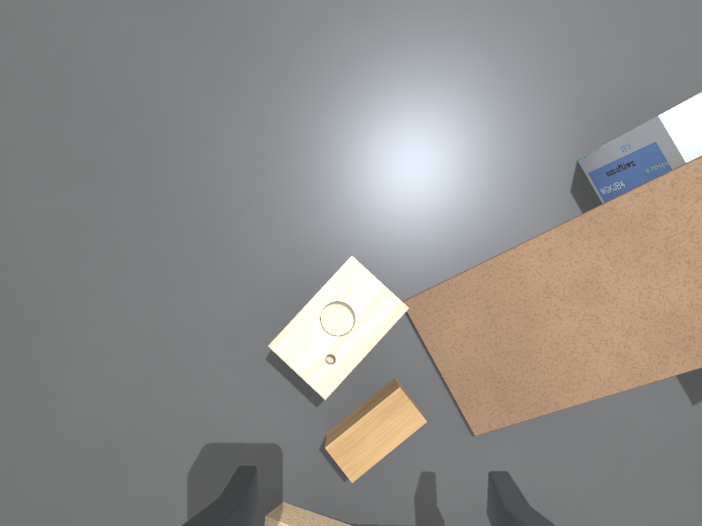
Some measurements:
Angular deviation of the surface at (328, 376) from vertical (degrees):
90°
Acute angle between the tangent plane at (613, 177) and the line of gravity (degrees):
0°
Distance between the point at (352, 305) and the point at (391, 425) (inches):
2.6 inches
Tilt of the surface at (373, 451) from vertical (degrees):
90°
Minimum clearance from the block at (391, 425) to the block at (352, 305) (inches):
0.8 inches
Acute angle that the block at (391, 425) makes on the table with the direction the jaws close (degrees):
38°
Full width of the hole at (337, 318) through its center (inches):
0.7 inches
